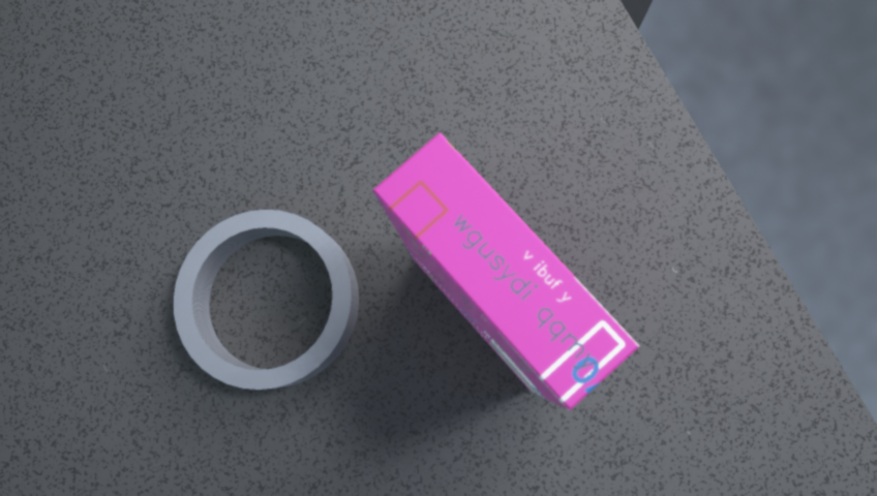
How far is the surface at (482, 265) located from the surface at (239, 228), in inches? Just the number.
7.5
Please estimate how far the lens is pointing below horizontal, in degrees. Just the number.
80
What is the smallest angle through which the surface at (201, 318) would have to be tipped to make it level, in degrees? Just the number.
90
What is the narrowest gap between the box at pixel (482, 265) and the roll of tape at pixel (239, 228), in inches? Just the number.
1.4
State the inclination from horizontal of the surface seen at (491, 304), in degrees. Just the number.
0
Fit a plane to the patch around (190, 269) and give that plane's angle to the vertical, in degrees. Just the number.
90
